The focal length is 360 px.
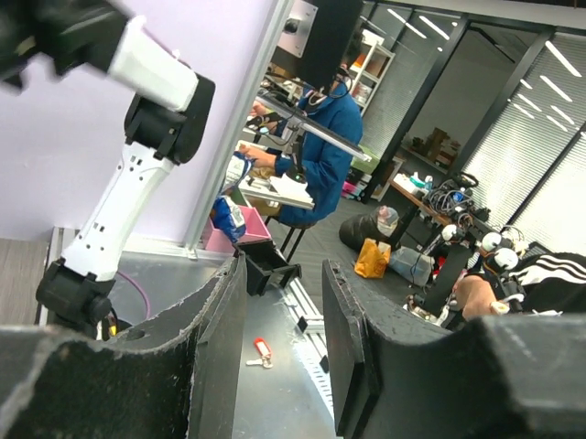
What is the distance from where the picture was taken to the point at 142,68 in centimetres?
35.5

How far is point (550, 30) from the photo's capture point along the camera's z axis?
11.773ft

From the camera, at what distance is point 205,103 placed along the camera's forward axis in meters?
0.49

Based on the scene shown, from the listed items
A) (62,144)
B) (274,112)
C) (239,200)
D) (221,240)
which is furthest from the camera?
(239,200)

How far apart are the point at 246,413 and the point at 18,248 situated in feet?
1.72

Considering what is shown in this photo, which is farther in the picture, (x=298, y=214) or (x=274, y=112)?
(x=298, y=214)

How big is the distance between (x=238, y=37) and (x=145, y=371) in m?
0.76

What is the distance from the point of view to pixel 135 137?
19.02 inches

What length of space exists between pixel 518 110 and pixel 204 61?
408.1 centimetres

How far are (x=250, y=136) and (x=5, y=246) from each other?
579mm

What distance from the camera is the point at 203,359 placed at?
6.9cm

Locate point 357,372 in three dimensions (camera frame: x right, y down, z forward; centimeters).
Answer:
(1.4, 3.2, 7.6)

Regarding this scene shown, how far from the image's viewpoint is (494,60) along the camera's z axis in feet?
13.01

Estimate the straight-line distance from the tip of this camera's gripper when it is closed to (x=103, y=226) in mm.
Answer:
419

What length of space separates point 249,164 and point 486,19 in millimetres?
4345

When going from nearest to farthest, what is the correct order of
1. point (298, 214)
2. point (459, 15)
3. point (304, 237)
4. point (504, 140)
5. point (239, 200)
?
point (239, 200), point (298, 214), point (304, 237), point (504, 140), point (459, 15)

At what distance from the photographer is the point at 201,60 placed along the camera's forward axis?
693mm

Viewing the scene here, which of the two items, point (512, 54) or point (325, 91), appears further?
point (512, 54)

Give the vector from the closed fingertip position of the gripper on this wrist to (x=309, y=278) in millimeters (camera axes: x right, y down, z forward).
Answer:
(117, 409, 2550)

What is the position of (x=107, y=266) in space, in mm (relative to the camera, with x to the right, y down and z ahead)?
(-256, 62, 490)

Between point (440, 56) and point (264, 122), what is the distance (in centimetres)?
414.5

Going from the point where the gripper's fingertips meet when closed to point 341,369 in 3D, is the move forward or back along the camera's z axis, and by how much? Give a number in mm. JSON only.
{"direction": "back", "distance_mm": 53}

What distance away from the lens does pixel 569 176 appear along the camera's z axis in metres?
3.37

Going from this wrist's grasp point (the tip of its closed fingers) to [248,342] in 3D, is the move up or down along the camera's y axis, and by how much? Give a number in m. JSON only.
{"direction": "down", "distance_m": 0.224}

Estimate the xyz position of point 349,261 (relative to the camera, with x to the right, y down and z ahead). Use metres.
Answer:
(0.507, 0.363, 3.293)

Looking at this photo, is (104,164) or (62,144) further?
(104,164)

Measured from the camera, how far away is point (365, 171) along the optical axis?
194.24 inches
